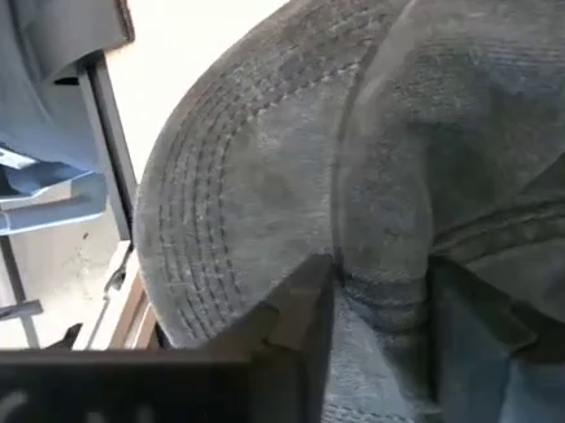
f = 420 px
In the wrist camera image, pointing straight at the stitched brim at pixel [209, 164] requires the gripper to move up.
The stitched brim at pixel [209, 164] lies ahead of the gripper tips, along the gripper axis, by 0.022 meters.
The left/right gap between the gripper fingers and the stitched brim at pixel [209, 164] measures 0.047 meters to the left.
